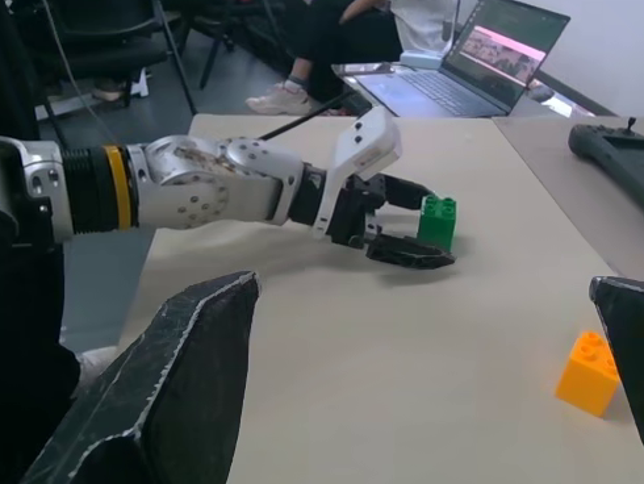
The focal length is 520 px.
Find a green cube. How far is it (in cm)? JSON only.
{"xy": [435, 220], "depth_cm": 44.4}
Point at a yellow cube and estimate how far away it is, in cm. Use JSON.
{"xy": [590, 371], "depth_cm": 32.0}
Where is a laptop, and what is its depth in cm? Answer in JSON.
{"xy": [479, 55], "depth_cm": 122.7}
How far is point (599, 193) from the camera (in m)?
0.58
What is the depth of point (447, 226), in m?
0.44
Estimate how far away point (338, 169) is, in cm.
39.2
